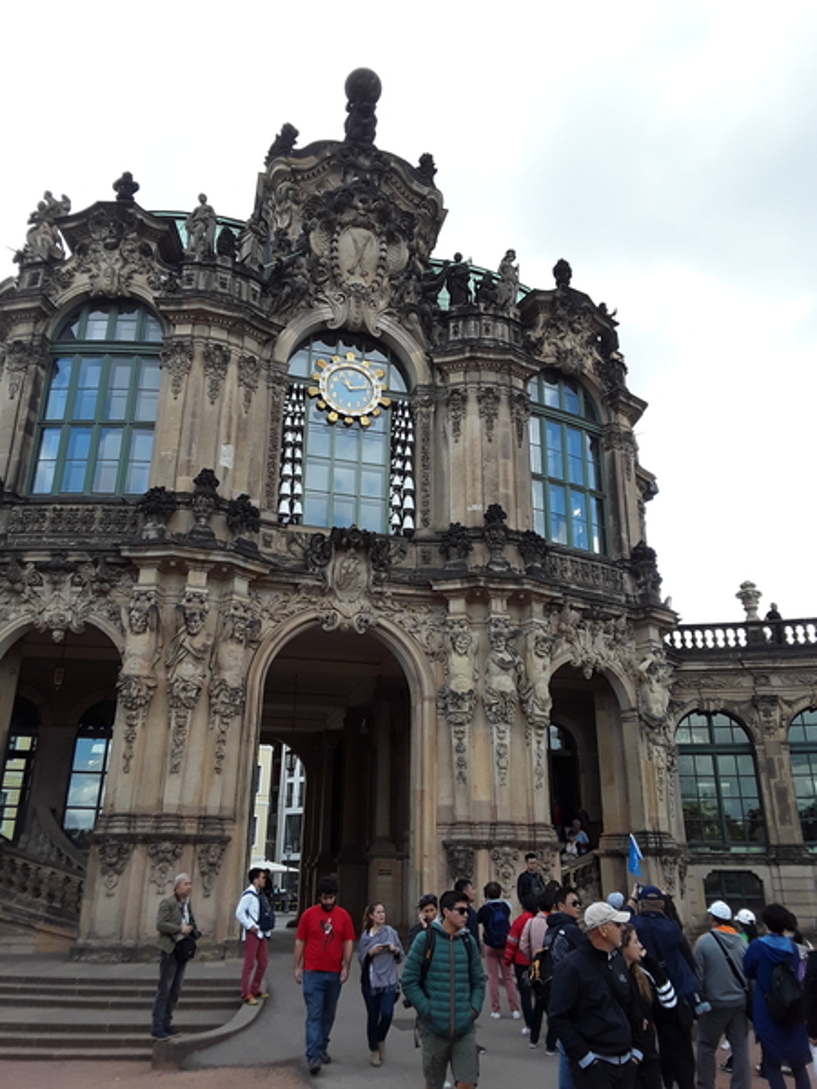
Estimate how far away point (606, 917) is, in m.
5.345
